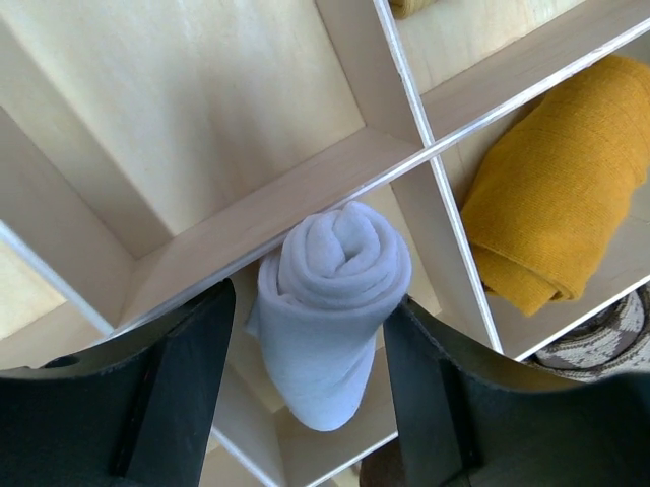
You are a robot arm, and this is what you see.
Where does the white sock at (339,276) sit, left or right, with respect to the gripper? right
